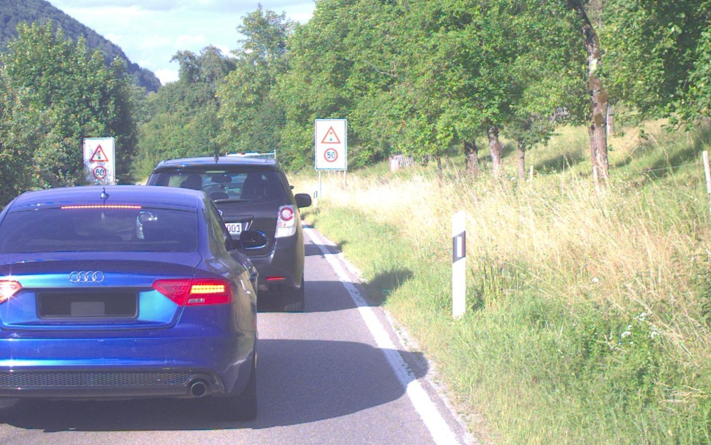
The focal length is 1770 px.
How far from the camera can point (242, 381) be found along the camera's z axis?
31.4 ft

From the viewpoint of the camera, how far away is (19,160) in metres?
50.1

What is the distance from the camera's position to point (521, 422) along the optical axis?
10.0 m

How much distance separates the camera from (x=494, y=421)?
10.5 metres

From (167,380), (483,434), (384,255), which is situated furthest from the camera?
(384,255)

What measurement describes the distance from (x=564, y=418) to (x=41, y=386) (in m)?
2.92

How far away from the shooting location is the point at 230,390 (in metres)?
9.53

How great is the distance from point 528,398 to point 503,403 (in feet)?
0.54

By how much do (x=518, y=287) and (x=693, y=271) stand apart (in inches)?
152

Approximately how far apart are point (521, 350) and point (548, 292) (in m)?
2.45

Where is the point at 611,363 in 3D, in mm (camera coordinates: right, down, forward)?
(1626, 885, 11328)

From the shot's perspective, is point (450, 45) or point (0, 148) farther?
point (0, 148)

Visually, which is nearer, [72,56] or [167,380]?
[167,380]

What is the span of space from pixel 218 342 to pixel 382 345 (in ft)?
18.6

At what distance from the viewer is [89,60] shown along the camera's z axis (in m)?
78.4

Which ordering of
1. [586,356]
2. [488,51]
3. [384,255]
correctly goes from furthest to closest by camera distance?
[488,51], [384,255], [586,356]

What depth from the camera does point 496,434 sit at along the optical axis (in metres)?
10.2

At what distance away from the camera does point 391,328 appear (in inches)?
654

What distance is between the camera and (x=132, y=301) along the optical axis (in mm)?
9623

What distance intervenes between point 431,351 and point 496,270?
109 inches

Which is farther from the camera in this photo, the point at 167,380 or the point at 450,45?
the point at 450,45

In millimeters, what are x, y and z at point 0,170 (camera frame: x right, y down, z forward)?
(-9501, -1363, 47195)

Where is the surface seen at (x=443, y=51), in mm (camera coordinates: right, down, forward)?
(2127, -4115, 42904)
